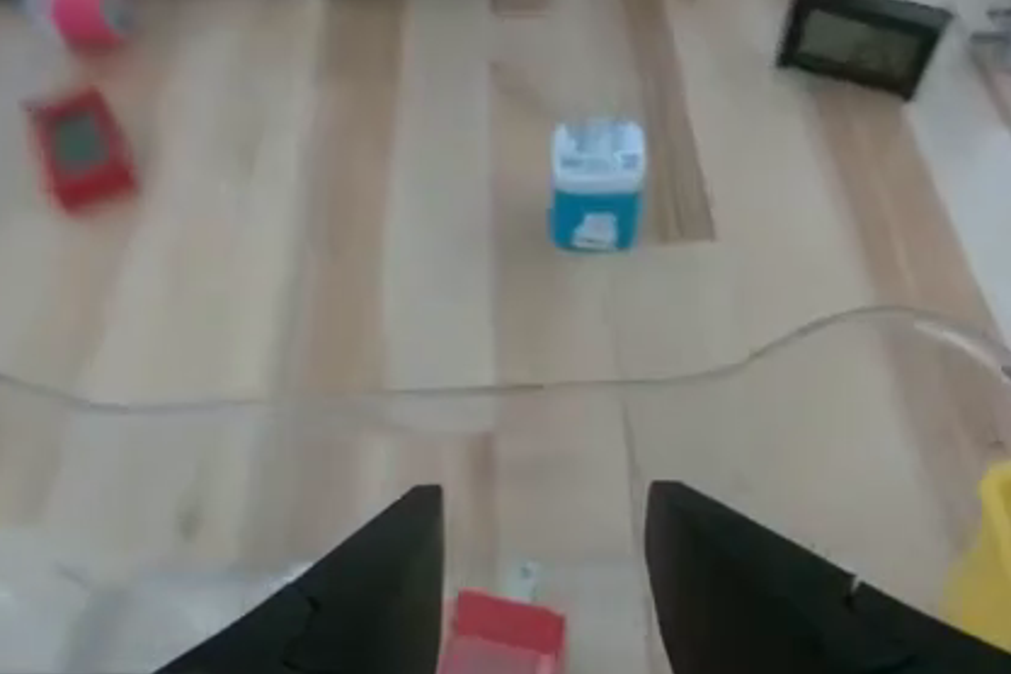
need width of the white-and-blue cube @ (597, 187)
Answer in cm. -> 3.3
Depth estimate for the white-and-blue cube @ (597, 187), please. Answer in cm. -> 28.7
